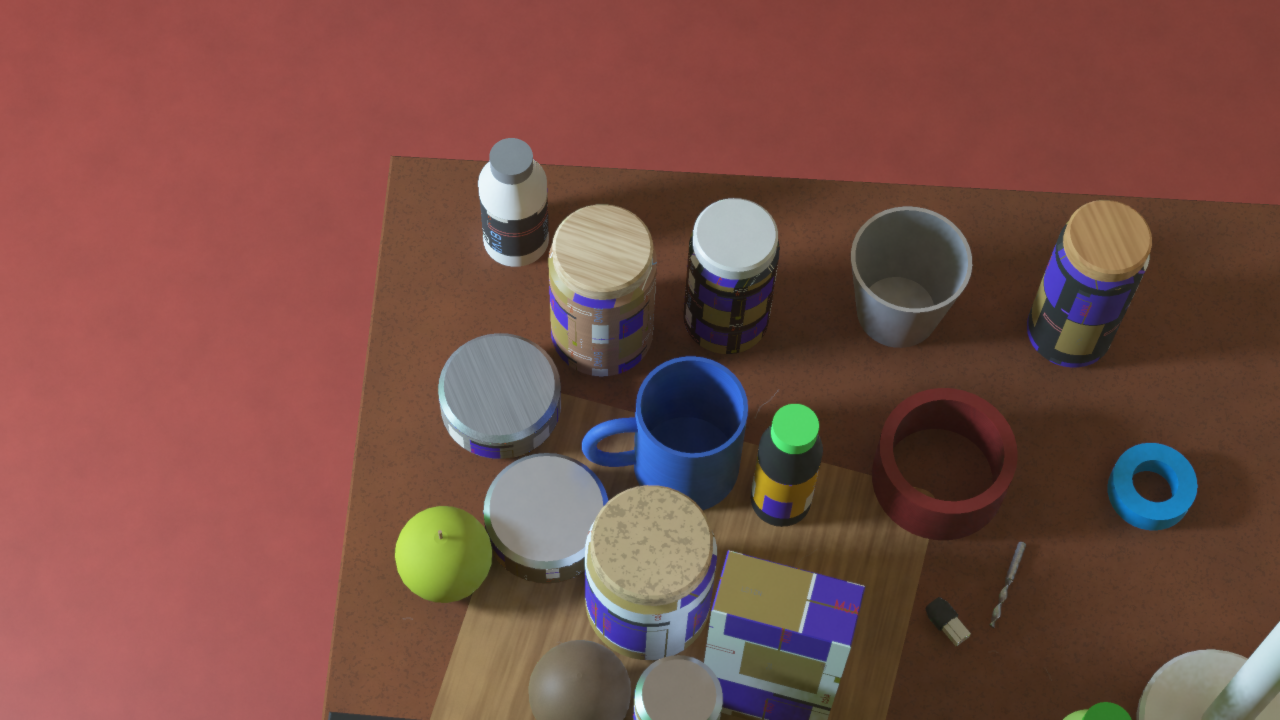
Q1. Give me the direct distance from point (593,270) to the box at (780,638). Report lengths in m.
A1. 0.30 meters

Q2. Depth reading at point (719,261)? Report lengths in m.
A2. 1.45 meters

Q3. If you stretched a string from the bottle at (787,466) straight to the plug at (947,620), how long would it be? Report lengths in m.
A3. 0.16 meters

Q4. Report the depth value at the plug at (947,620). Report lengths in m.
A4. 1.45 meters

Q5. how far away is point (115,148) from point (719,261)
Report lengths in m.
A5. 1.22 meters

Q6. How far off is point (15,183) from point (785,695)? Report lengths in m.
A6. 1.40 meters

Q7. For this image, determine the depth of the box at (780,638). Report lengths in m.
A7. 1.28 meters

